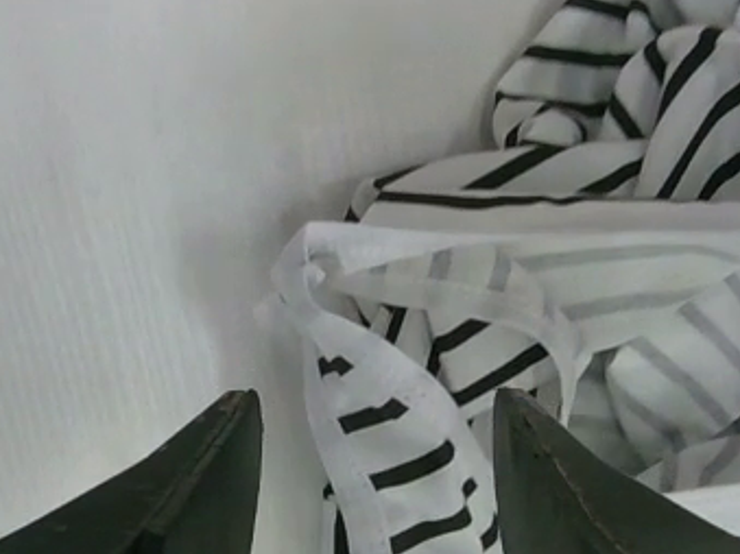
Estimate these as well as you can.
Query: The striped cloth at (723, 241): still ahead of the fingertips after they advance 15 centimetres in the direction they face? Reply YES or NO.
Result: NO
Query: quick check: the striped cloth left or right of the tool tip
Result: right
